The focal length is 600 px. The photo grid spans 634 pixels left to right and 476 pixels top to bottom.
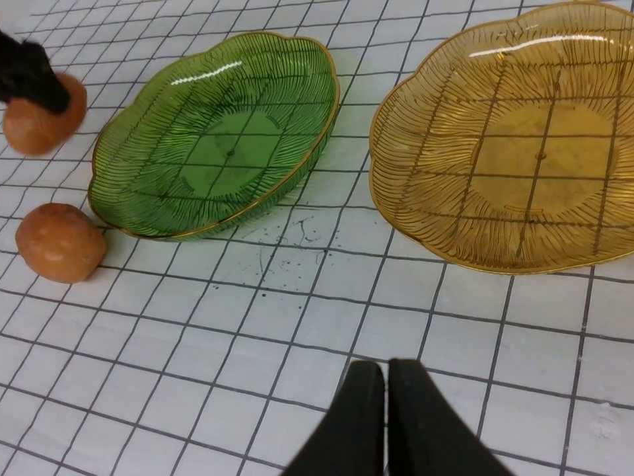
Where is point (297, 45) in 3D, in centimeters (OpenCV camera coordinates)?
(-1.8, -18.3, 57.6)

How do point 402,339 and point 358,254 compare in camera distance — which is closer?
point 402,339

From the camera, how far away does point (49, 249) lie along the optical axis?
1.689 ft

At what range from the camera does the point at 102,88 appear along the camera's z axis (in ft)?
2.398

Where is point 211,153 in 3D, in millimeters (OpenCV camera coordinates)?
(-102, -83, 596)

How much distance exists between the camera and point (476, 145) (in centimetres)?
46.3

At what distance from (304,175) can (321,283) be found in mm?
103

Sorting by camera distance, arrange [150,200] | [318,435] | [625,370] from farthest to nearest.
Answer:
[150,200] > [625,370] > [318,435]

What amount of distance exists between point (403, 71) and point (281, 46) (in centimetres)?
12.2

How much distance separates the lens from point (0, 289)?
59.2 centimetres

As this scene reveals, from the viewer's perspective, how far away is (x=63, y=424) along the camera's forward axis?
1.536 feet

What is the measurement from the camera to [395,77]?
1.814 ft

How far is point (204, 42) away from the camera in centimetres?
71.1

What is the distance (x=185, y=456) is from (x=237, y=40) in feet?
1.293

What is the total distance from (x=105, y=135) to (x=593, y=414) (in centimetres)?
49.5

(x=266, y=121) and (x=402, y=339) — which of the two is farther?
(x=266, y=121)

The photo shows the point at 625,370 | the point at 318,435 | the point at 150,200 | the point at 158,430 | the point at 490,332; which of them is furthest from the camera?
the point at 150,200

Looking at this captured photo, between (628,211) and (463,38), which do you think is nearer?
(628,211)

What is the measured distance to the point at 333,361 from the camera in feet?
1.330

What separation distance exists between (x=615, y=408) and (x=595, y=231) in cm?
11.8

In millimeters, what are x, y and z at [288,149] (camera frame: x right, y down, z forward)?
(-26, -80, 550)

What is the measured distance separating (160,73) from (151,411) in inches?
13.47

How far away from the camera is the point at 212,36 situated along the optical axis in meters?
0.713
